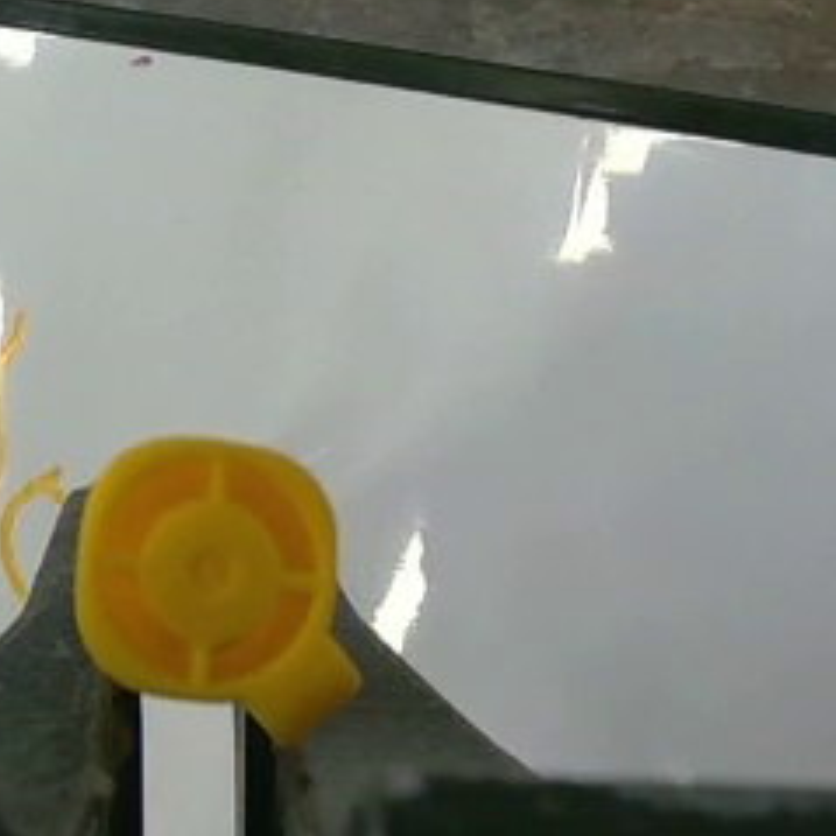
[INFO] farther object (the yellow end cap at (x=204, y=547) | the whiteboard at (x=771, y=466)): the whiteboard
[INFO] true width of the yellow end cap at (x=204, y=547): 17 millimeters
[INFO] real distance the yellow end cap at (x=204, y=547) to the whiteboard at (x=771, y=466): 132 millimeters
